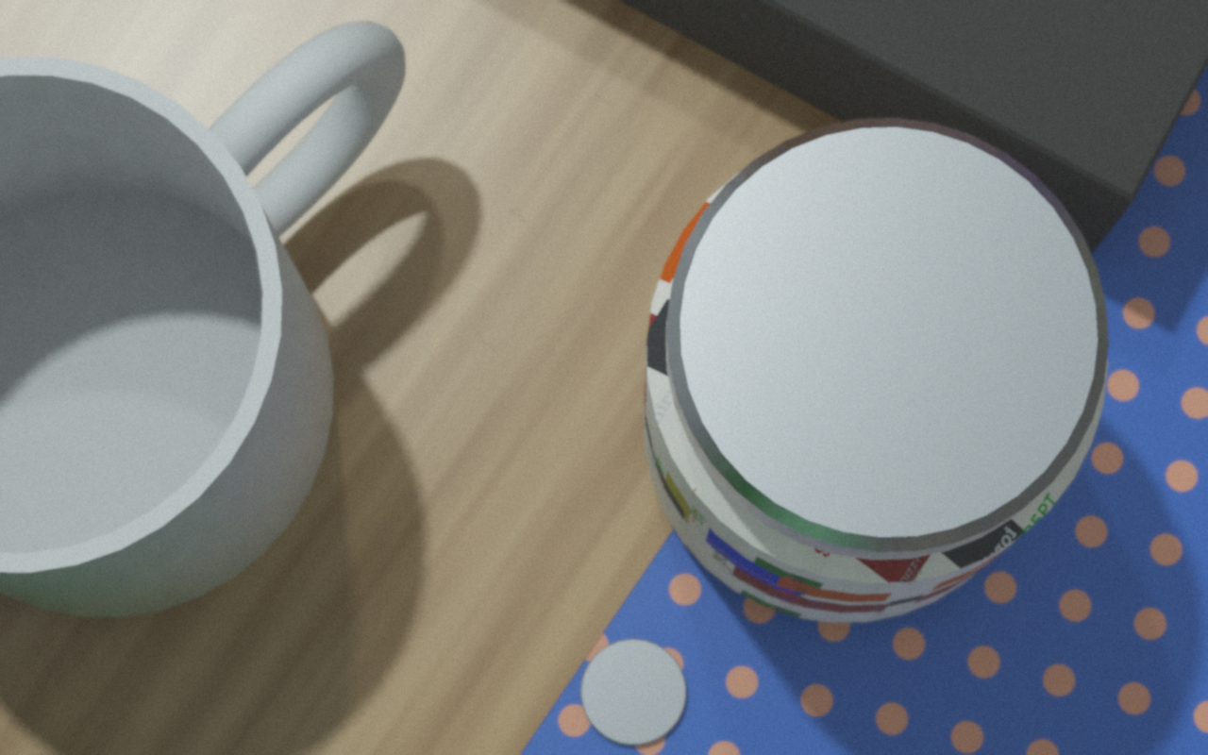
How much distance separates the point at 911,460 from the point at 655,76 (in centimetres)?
13.7

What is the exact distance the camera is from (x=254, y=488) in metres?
0.475

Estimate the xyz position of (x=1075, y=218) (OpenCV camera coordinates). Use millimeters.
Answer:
(84, -28, 513)

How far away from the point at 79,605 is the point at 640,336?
11.3 cm

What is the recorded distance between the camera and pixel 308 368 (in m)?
0.487

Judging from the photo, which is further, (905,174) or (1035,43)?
(1035,43)

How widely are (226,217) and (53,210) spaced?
0.034m

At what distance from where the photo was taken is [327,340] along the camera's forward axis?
52.8cm

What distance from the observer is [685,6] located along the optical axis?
520mm

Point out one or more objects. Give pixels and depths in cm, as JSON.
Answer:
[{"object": "coin", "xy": [633, 692], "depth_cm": 51.7}]

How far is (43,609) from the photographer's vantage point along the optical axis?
521 mm

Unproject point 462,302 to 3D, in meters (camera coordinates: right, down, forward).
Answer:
(-0.026, -0.014, 0.531)

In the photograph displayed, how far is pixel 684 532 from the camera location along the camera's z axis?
502 mm

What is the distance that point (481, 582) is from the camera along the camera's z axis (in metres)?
0.522

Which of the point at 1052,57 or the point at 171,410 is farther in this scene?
the point at 171,410

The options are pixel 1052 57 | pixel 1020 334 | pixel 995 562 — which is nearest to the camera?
pixel 1020 334

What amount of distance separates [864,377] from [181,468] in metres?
0.150

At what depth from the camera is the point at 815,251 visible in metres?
0.431
